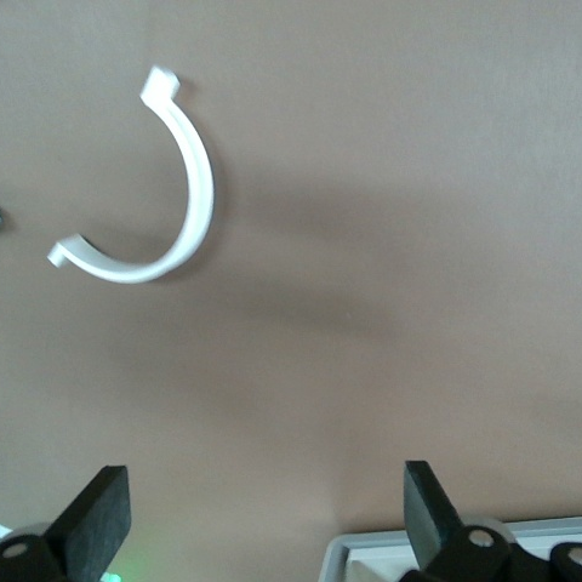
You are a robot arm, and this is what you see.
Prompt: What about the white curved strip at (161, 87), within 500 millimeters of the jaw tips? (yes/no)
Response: yes

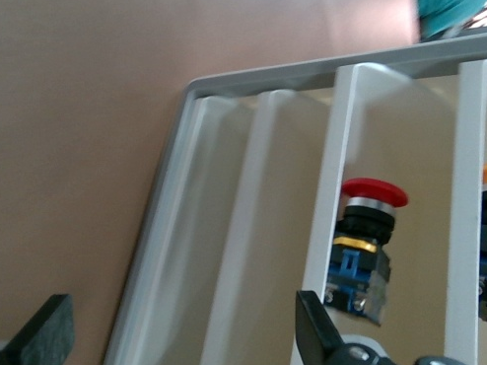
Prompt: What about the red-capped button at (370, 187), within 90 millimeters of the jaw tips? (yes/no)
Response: no

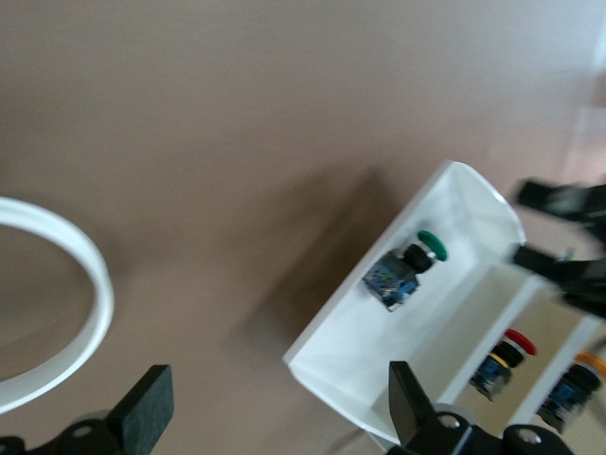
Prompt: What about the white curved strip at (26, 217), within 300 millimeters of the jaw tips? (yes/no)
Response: yes

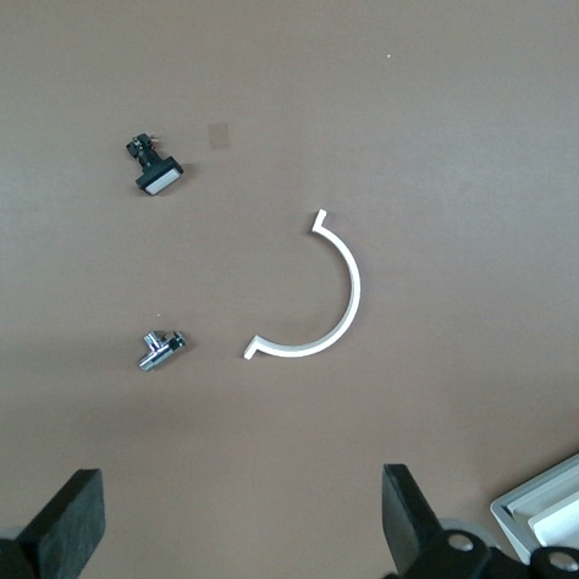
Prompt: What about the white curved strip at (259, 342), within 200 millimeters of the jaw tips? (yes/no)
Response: no

